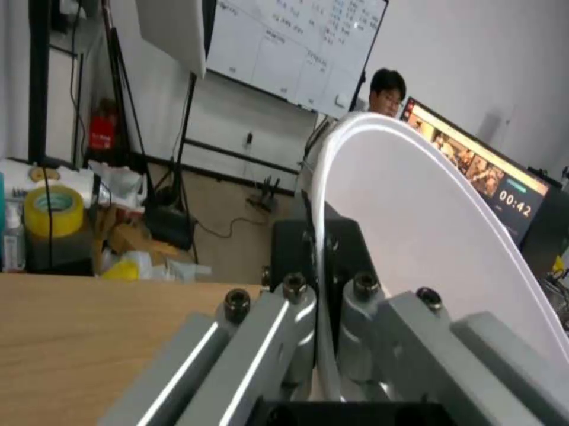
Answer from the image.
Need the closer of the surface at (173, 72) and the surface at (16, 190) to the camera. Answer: The surface at (16, 190), I think.
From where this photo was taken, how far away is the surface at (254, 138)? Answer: About 2.93 metres.
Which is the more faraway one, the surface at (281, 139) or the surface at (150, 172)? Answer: Probably the surface at (281, 139).
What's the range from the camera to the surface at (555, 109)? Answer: Maybe 4.32 metres.
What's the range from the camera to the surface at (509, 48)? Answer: It's about 3.55 metres away.
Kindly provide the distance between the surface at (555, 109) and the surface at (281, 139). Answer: I get 4.38 metres.
